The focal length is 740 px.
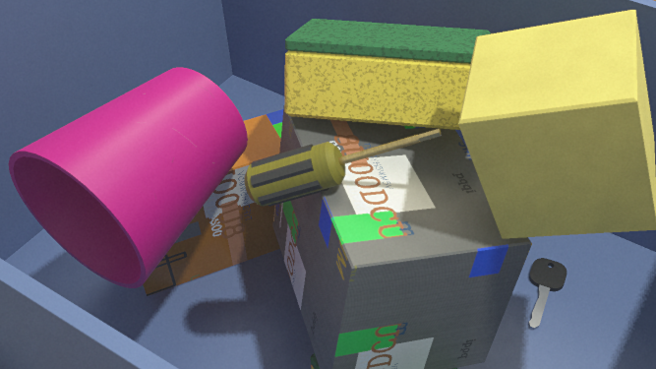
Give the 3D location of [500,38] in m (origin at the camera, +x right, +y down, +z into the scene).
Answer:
(0.074, -0.062, 0.312)

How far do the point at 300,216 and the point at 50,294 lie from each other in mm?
153

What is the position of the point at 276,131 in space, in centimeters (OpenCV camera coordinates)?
(-3.0, -3.1, 43.8)

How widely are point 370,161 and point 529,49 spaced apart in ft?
0.331

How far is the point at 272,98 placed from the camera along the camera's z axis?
0.590 metres

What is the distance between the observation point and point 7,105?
437mm

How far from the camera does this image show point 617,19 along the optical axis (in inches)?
11.43

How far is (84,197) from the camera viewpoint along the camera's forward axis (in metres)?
0.391

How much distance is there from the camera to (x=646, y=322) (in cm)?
43.3

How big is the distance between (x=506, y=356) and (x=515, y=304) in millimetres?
38

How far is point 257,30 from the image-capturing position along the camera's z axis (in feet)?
1.841

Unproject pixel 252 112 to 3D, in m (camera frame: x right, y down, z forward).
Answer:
(-0.059, -0.056, 0.579)

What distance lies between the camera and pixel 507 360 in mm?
419

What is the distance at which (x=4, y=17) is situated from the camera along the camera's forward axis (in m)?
0.413

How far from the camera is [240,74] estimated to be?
0.607 metres

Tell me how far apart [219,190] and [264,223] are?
4.6 cm
